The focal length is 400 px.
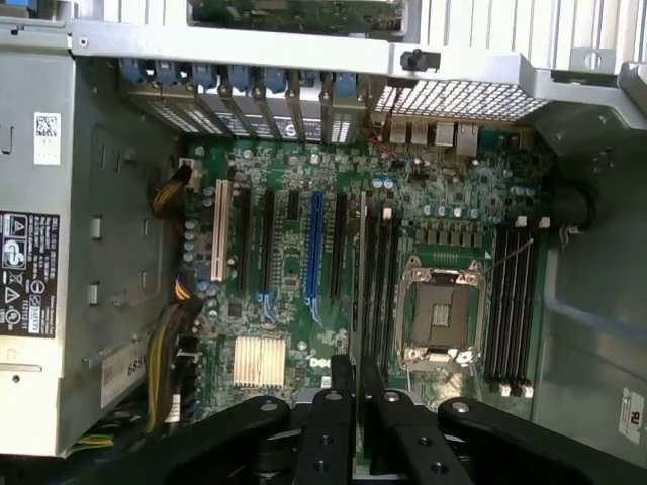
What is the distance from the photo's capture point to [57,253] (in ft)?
0.668

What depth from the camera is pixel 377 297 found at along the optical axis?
0.352m

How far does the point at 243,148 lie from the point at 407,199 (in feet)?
0.496

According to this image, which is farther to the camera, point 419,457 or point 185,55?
point 185,55

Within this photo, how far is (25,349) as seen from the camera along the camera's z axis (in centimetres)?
20.6

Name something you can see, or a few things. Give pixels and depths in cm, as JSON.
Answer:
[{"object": "processor socket", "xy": [442, 314], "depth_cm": 35.4}]

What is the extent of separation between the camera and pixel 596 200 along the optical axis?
0.299m

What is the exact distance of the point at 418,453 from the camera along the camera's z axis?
0.079 m

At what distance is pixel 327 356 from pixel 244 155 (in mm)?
192

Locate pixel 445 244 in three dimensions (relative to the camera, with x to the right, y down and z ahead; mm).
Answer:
(107, -3, 346)

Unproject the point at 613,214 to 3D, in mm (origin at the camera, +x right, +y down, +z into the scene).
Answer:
(208, -23, 282)

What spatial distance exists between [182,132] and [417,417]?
1.008 ft

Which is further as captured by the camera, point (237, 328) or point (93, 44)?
point (237, 328)

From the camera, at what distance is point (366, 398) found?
11.3cm

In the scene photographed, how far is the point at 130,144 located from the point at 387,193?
0.672ft

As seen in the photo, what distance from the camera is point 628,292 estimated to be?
0.263 metres

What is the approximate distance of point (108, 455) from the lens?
291mm

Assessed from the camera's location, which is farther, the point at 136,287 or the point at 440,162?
the point at 440,162
